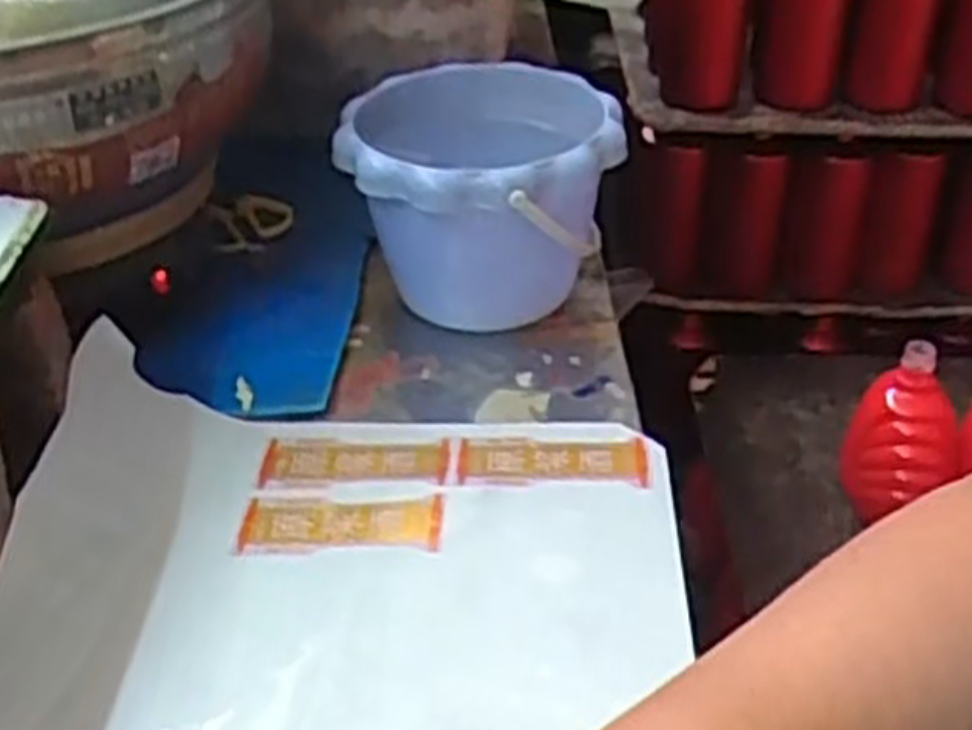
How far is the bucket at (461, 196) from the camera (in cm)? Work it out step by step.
Edge pixels: (330, 158), (627, 158)
Physical size ≈ 16.5 cm
Size in pixels = 627 − 330 = 297 px
Focal length ≈ 1200 px
Distance = focal length × physical size / size in pixels = 1200 × 16.5 / 297 = 66.7 cm
